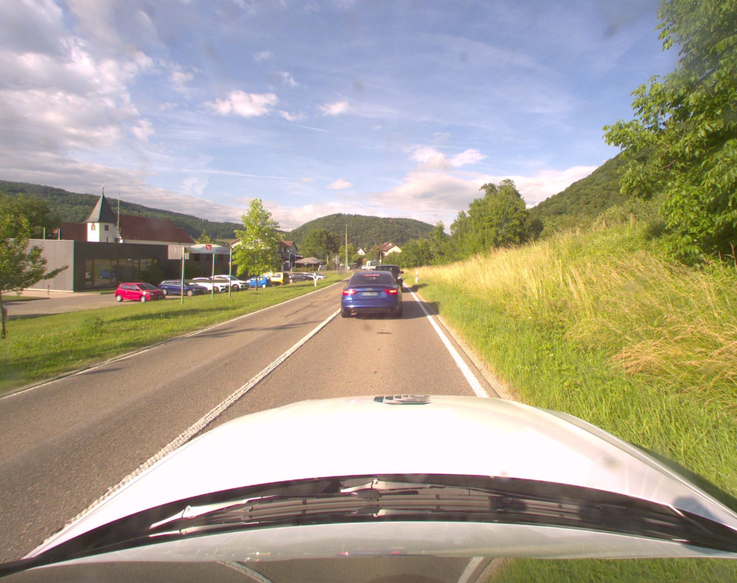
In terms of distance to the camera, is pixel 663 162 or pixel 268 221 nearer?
pixel 663 162

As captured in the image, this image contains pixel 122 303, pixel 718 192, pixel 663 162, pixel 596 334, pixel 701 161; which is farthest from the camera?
pixel 122 303

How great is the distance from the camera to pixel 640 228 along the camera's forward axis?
10.7 meters

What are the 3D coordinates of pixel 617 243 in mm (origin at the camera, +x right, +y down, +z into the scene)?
(8038, -1512, 10305)

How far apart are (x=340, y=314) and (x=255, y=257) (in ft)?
67.8

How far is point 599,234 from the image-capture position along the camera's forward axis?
523 inches

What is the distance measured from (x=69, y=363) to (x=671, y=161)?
12.9 metres

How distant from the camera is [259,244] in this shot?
29.8 m

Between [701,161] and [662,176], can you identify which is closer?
[701,161]

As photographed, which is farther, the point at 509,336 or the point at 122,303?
the point at 122,303

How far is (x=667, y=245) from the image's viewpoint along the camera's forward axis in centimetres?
653

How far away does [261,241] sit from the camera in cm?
2989

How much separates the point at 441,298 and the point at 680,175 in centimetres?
815

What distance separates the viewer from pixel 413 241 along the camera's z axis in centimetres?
6707

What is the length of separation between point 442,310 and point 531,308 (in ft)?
9.16

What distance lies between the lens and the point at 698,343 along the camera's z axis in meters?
4.07

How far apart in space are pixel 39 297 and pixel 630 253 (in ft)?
136

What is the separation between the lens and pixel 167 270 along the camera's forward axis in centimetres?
4653

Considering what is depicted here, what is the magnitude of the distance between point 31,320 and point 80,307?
739 cm

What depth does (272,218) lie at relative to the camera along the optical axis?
30.0 metres

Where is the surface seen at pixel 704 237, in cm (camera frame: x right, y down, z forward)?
(677, -106, 629)

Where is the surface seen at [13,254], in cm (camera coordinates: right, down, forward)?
(-1102, -120, 1169)

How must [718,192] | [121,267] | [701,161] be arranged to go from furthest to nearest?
[121,267], [701,161], [718,192]
